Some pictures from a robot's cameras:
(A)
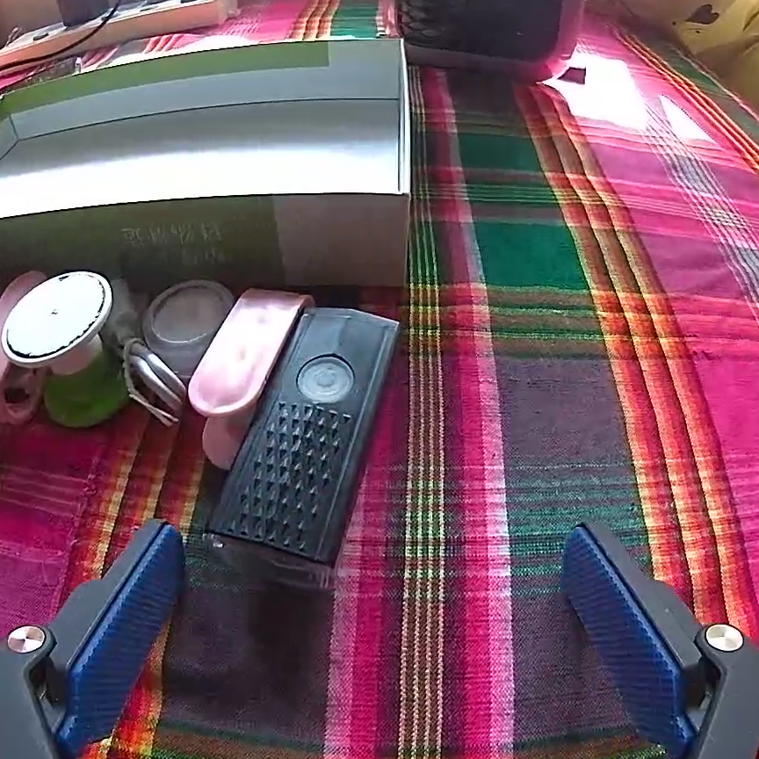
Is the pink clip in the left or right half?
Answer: left
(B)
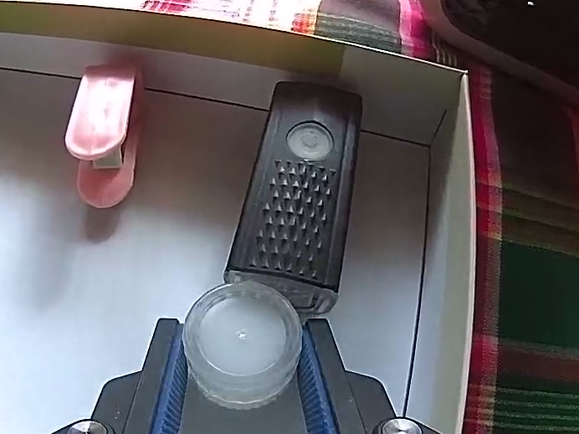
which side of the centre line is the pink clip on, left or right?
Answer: left
